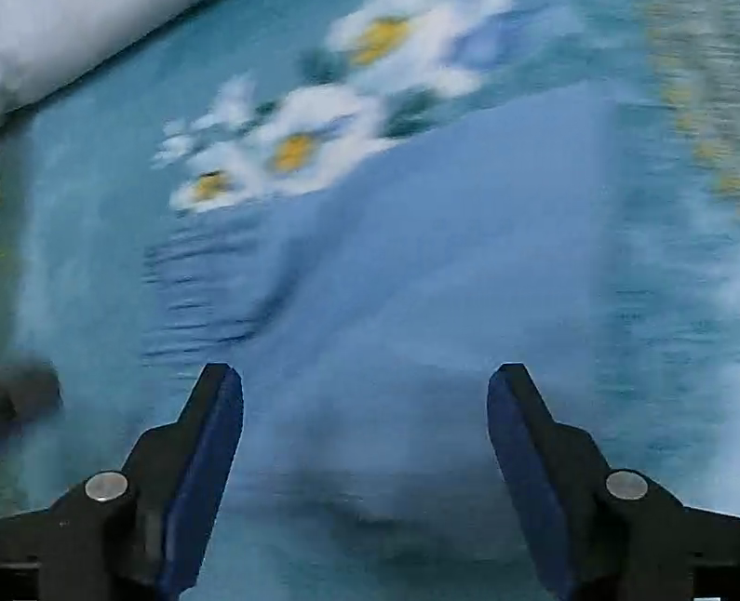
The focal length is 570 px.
**I want to know how far the spot at column 264, row 233 is from the camera. (in cm) No need to be exact. Tell me briefly.**
I'd estimate 30 cm.

**how far away is the spot at column 502, row 300 from the spot at column 706, row 392
(in cm) No need to be exact. Tell me briefly.**
roughly 9 cm

**Between the spot at column 704, row 272 and the spot at column 602, row 586, which is further from where the shot was taken? Tell me briefly.**
The spot at column 704, row 272 sits farther back.

**Taking depth into account, what's the distance between the spot at column 704, row 272 and the spot at column 335, row 108? (in cm) No need to be exact. Tell me briefly.**
Just about 20 cm.

